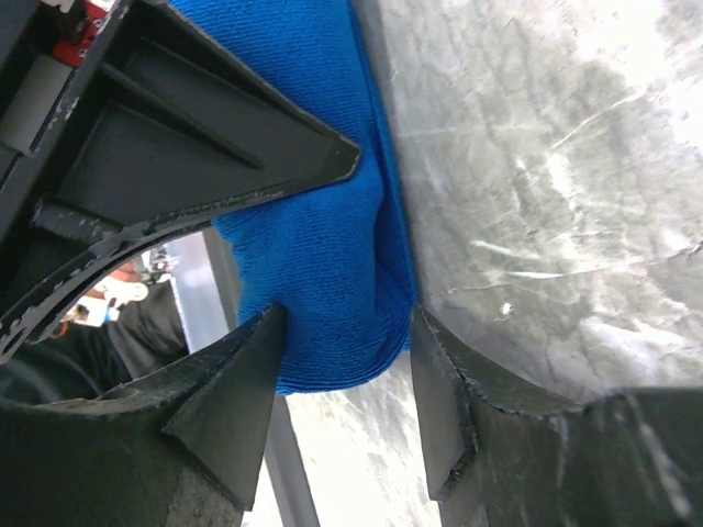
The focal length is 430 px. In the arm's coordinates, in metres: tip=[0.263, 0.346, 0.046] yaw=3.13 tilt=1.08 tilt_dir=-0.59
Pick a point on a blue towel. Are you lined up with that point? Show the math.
Blue towel: pixel (323, 253)
Going straight down, the gripper lands at: (344, 314)
Offset right in the picture ≈ -0.003 m
Offset up in the picture ≈ 0.023 m
Picture right, in the arm's axes = (cos(yaw), sin(yaw)) = (cos(3.13), sin(3.13)) = (-1.000, 0.012)
Picture up, in the arm's axes = (-sin(yaw), cos(yaw)) = (-0.012, -1.000)
Move = offset right × picture right + offset up × picture up = -0.003 × (-1.000, 0.012) + 0.023 × (-0.012, -1.000) = (0.003, -0.023) m
Target = tip + move = (0.263, 0.346) + (0.003, -0.023) = (0.266, 0.323) m
Length of the move = √(0.003² + (-0.023)²) = 0.023 m
Lined up (within 0.02 m)? 0.023 ≥ 0.02, so no
